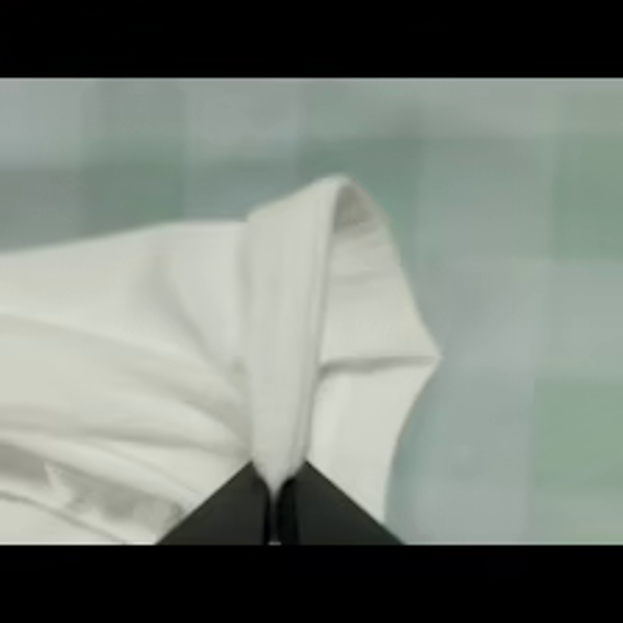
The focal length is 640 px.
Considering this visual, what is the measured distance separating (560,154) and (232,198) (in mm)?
104

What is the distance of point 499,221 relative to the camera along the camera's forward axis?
20.0 centimetres

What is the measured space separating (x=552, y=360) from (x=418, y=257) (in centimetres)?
5.2

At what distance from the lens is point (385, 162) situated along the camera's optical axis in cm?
20.7

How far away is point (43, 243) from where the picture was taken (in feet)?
0.774

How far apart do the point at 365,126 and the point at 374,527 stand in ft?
0.424

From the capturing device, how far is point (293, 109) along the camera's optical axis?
210mm

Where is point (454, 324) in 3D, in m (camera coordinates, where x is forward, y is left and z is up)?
(0.206, -0.059, 0.007)

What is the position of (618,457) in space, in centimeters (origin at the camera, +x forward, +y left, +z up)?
(19.8, -10.8, -3.4)

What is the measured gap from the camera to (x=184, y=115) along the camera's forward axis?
0.219 meters

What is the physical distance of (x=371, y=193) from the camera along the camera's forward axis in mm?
208

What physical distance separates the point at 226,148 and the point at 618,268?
0.130 meters

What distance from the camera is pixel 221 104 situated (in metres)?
0.215

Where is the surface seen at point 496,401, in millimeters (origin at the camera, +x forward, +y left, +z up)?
(205, -73, -18)

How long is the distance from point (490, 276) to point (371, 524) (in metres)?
0.098

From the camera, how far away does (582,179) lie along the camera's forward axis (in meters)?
0.194

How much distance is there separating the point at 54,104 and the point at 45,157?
0.019 metres

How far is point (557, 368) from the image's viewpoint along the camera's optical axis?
199 mm
